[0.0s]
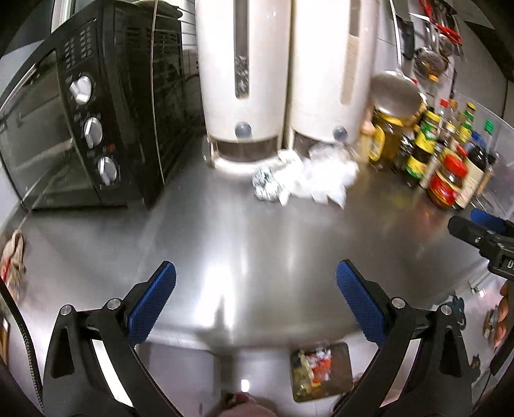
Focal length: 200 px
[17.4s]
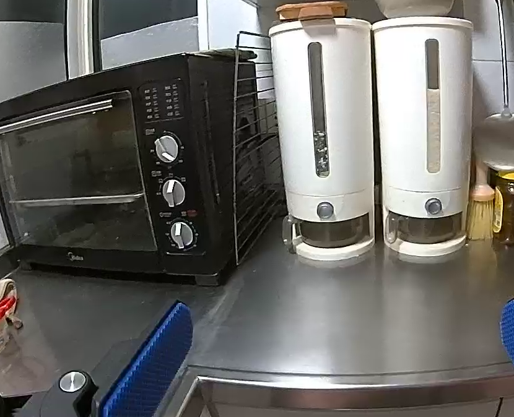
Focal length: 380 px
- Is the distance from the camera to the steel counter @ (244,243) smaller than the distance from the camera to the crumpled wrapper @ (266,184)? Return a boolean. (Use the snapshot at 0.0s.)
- True
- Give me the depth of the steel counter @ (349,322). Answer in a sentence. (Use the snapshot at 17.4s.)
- From the lens, the steel counter @ (349,322) is about 46.5 centimeters away.
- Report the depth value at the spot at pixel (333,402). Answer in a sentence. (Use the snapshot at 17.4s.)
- The scene depth at the spot at pixel (333,402) is 36.2 centimeters.
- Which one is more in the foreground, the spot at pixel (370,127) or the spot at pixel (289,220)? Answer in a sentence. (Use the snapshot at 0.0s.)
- Between the spot at pixel (370,127) and the spot at pixel (289,220), the one closer to the camera is the spot at pixel (289,220).
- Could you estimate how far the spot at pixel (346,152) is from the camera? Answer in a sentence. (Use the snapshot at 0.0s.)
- Measured from the camera, the spot at pixel (346,152) is 33.0 centimeters away.
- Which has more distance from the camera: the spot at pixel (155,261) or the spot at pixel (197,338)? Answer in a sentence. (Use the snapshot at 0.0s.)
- Of the spot at pixel (197,338) and the spot at pixel (155,261), the camera is farther from the spot at pixel (155,261).
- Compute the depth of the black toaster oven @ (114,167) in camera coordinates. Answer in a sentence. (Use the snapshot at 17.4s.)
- As far as I can tell, the black toaster oven @ (114,167) is 57.7 centimeters from the camera.
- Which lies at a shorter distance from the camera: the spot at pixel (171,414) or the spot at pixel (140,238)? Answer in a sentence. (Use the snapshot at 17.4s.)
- From the camera's viewpoint, the closer of the spot at pixel (171,414) and the spot at pixel (140,238) is the spot at pixel (171,414).
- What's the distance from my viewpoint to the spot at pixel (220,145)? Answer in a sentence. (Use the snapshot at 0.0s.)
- The spot at pixel (220,145) lies at roughly 36.2 centimeters from the camera.
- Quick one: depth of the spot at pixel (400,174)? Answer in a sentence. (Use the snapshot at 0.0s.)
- Along the camera's viewing axis, the spot at pixel (400,174) is 39.6 centimeters out.
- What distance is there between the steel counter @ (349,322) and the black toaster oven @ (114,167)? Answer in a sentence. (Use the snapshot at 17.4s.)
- In the real scene, the steel counter @ (349,322) and the black toaster oven @ (114,167) are separated by 41.8 centimeters, point to point.
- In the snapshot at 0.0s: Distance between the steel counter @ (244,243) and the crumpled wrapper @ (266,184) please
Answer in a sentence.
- The straight-line distance between the steel counter @ (244,243) and the crumpled wrapper @ (266,184) is 10.3 centimeters.
